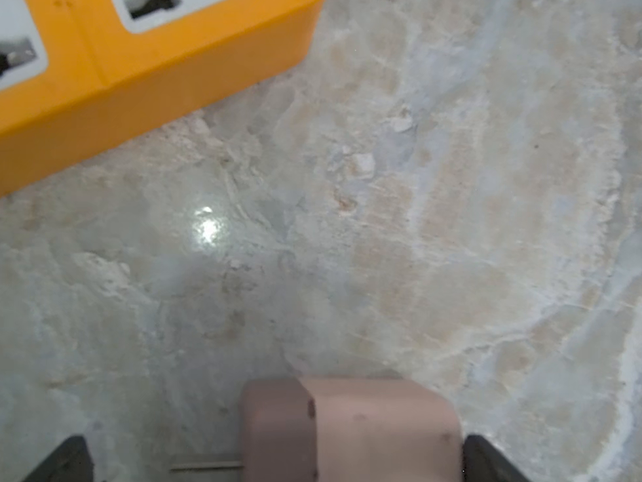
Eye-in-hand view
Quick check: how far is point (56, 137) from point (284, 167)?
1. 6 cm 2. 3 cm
1

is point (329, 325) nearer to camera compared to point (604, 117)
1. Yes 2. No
1

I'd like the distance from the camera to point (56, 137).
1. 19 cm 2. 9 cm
2

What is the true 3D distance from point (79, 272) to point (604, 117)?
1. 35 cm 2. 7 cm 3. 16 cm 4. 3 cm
3

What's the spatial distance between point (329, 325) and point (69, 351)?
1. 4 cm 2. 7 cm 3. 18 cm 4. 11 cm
2

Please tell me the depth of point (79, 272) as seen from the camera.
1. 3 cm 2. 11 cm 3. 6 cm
2

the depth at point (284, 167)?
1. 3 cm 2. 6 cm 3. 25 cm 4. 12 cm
4

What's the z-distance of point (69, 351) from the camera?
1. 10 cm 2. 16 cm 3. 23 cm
1

